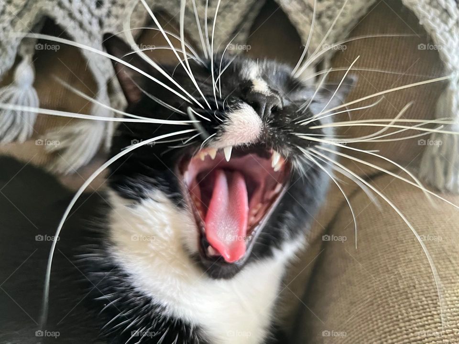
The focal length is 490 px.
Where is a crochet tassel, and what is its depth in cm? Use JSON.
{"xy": [79, 140], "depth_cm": 35.0}
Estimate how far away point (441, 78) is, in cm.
36.0
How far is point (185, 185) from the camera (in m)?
0.343
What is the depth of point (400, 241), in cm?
35.3
